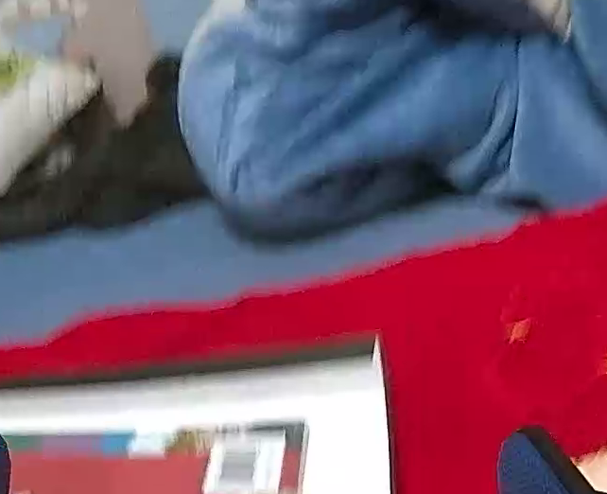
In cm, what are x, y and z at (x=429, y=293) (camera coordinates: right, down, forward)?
(8.4, 3.1, 38.0)

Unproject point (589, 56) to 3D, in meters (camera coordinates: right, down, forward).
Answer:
(0.265, -0.174, 0.468)

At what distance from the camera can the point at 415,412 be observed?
0.297 m

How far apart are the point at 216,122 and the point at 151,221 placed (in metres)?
0.202

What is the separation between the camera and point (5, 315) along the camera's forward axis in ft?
1.773

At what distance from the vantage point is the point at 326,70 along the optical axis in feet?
1.660

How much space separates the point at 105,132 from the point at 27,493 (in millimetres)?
823

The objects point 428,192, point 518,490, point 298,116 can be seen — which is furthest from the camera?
point 428,192

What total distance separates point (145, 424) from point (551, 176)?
366 mm

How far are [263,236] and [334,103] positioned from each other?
0.154 m

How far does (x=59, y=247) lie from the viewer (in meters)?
0.673

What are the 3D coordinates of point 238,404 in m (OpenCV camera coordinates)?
(-0.036, 0.089, 0.320)

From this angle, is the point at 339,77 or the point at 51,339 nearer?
the point at 51,339

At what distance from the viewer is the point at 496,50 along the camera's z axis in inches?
20.04

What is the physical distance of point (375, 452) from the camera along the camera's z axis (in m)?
0.274

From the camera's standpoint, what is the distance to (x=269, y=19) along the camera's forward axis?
520 millimetres

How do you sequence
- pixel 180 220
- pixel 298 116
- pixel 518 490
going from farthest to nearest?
1. pixel 180 220
2. pixel 298 116
3. pixel 518 490

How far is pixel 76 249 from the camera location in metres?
0.654

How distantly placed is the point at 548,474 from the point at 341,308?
0.297 metres

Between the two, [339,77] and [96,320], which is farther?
[339,77]

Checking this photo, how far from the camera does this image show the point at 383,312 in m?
0.374

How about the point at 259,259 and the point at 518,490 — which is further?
the point at 259,259

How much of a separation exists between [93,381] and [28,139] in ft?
2.194
